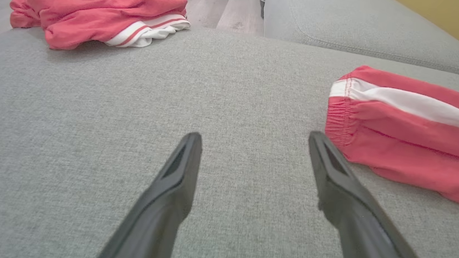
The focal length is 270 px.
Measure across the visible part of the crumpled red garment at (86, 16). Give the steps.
True span ≈ 22.8 cm
Opposite edges: (11, 2), (172, 34)
Apparent span = √((172 − 11)² + (34 − 2)²) = 164 px
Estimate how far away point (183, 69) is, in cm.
29.5
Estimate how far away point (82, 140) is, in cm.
19.7
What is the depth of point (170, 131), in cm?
21.6
